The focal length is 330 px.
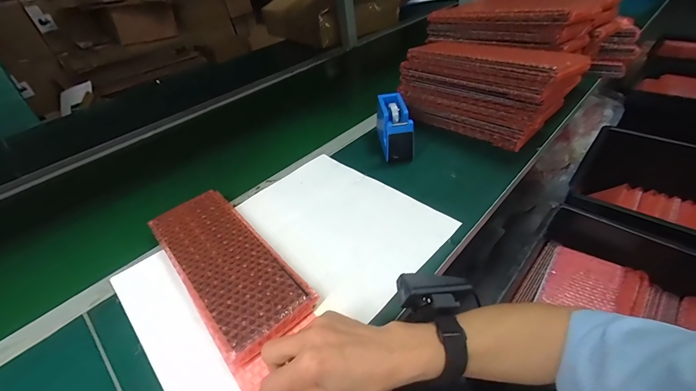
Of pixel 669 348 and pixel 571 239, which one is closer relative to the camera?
pixel 669 348

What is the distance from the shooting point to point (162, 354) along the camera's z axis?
35.5 centimetres

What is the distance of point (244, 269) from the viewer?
0.403 meters

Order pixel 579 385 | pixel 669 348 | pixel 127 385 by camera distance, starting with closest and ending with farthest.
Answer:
pixel 669 348 < pixel 579 385 < pixel 127 385

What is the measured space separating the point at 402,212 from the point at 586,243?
56.7 centimetres

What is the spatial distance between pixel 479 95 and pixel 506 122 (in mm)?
66

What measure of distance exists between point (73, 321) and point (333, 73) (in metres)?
1.121

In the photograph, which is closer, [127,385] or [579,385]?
[579,385]

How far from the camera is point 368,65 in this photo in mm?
1287

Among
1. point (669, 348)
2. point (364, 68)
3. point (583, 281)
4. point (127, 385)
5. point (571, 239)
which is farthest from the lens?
point (364, 68)

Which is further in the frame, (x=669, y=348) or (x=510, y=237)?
(x=510, y=237)

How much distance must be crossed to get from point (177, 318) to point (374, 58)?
1.142 metres

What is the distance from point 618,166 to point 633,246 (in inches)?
18.34

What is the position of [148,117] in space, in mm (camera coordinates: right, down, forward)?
(-865, -340, 1421)

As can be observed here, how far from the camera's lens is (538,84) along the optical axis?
0.489m

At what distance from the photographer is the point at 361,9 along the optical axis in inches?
51.32

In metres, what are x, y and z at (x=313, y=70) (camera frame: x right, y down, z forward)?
(-0.137, -0.495, 1.294)

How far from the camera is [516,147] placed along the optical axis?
574mm

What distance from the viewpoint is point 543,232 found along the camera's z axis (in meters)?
0.731

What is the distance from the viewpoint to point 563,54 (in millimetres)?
516

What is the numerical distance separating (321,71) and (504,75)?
35.00 inches

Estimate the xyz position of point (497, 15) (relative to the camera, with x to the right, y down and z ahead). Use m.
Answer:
(0.276, -0.332, 0.603)

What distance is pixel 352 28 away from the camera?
116.4 cm
